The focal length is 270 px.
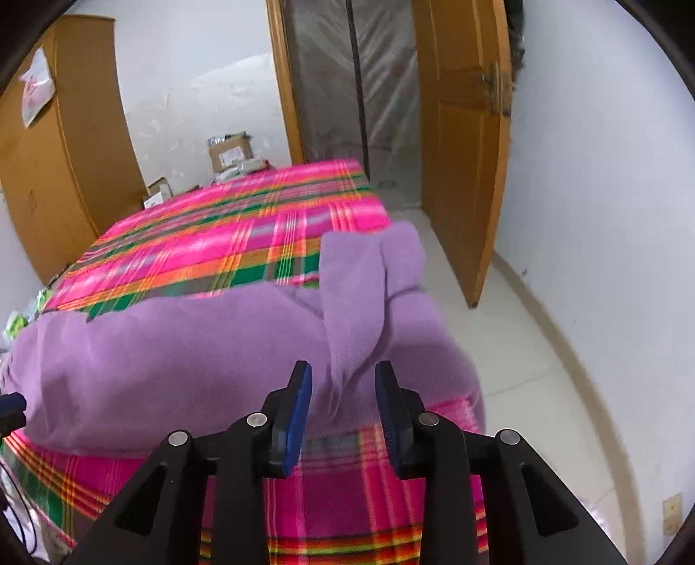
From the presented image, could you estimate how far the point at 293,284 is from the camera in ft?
0.831

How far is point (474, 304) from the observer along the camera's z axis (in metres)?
1.123

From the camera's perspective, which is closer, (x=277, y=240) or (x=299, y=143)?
(x=277, y=240)

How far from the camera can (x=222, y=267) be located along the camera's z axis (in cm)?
29.4

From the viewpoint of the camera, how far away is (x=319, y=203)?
0.393m

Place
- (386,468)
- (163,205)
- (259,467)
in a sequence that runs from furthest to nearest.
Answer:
(163,205), (386,468), (259,467)

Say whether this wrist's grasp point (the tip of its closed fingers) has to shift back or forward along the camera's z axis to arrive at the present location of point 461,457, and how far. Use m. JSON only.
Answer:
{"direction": "back", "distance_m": 0.070}

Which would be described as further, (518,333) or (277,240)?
(518,333)

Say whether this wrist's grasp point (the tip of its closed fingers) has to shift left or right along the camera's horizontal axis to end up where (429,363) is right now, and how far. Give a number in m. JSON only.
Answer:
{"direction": "right", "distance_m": 0.054}

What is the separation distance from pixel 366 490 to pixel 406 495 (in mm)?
22

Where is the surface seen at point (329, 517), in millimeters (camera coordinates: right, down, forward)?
(-9, 115, 107)

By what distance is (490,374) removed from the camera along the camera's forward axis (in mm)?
895

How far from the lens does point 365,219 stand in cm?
33.0

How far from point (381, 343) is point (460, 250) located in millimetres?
1164

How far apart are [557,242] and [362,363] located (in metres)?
1.075

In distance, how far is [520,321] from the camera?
1.038m

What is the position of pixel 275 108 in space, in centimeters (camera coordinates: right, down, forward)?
(-37.1, -99.4, 110.9)

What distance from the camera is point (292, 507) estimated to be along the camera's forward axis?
112mm

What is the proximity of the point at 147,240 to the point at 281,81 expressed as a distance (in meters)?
1.156

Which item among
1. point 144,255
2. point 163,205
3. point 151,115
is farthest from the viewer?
point 151,115

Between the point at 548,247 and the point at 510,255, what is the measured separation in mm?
308

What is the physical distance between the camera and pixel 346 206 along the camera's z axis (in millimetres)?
364

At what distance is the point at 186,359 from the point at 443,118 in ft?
4.691

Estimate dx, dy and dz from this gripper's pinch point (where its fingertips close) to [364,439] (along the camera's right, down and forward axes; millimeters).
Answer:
(9, 45, 12)

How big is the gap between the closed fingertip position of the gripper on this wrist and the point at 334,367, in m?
0.034

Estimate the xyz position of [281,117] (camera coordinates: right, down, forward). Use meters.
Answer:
(-0.342, -0.951, 1.151)

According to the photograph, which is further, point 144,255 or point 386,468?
point 144,255
